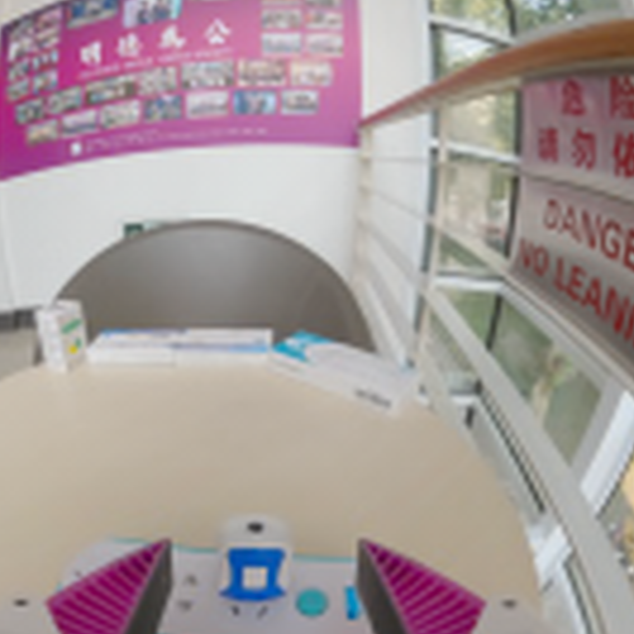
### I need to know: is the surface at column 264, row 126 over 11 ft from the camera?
Nope

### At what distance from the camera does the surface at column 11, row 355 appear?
6.7 ft

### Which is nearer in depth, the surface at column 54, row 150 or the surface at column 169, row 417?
The surface at column 169, row 417

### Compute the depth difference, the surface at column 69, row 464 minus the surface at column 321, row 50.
-5.1 ft

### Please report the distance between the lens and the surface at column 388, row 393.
1.3 ft

